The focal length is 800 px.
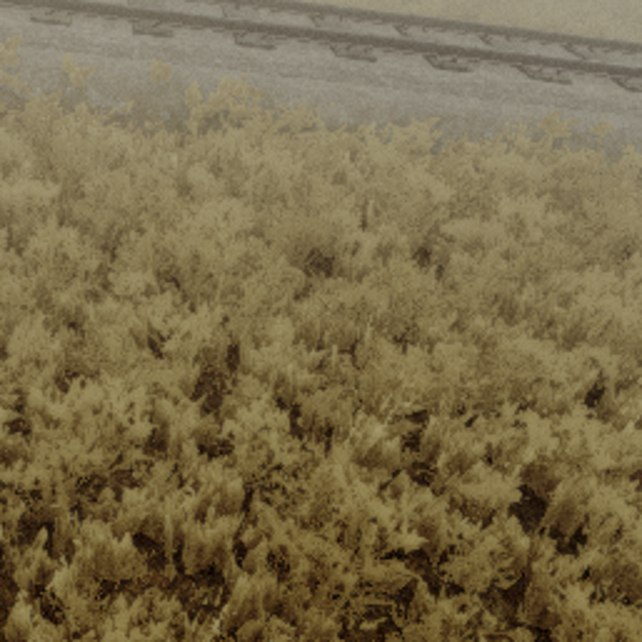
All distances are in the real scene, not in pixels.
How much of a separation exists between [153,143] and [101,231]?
7.30 ft

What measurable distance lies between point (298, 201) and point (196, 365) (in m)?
2.63

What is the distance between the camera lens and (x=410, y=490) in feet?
17.1

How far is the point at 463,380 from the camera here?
250 inches

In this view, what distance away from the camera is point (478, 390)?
6275 millimetres

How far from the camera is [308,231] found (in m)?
7.16

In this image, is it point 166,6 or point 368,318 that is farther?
point 166,6

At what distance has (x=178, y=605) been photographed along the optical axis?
4056 mm

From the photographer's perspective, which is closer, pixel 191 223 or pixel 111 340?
pixel 111 340

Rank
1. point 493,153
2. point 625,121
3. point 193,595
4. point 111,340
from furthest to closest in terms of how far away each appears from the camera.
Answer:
point 625,121 > point 493,153 > point 111,340 > point 193,595

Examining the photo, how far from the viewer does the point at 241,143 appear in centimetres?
876

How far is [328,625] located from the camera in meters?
4.17

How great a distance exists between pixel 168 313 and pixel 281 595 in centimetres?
256

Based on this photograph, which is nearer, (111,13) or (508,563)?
(508,563)

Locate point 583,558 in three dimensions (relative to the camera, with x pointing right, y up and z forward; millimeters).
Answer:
(1392, -1328, 4815)

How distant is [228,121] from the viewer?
8.98m

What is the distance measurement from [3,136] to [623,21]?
14628 millimetres

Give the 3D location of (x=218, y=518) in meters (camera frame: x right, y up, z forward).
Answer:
(-0.61, -1.15, 4.60)

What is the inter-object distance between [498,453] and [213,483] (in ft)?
7.19

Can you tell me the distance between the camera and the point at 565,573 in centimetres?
478

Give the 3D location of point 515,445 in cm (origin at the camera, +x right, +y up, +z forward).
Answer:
(124, -85, 579)

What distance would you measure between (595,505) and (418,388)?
1285mm

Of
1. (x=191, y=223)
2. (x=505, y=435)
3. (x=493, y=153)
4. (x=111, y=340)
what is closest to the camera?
(x=111, y=340)
